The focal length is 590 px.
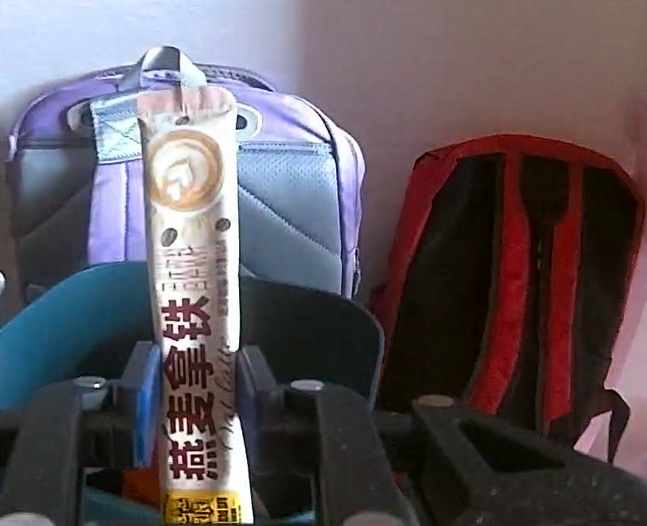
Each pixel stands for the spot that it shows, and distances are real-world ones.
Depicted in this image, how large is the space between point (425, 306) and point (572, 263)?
158 millimetres

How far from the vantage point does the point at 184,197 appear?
0.13 meters

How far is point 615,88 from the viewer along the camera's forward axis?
1.877 ft

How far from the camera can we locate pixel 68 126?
42.7cm

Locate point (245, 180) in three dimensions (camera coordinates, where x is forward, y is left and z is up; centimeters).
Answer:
(44.4, 5.9, 6.2)

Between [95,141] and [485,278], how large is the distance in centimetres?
38.5

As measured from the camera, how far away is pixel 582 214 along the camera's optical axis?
1.838 feet

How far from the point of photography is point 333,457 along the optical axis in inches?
3.00

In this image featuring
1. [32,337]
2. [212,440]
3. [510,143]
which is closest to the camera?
[212,440]

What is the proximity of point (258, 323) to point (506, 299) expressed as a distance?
0.879ft

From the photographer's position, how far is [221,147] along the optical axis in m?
0.13

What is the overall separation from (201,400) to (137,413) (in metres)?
0.04

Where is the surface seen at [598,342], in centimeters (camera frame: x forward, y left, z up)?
(57.5, -29.4, -8.6)

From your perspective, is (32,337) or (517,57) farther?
(517,57)

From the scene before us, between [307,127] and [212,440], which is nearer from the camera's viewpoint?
[212,440]

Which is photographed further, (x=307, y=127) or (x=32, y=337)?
(x=307, y=127)

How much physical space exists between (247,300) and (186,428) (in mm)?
294

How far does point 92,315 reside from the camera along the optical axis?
0.41m

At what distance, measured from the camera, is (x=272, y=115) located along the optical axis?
433 millimetres

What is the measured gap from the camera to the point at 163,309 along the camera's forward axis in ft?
0.43

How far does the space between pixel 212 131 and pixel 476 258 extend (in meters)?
0.48

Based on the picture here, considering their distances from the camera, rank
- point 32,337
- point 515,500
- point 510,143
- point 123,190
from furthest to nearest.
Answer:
point 510,143, point 123,190, point 32,337, point 515,500

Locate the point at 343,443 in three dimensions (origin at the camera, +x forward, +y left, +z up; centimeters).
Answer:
(8.1, -0.4, -2.5)
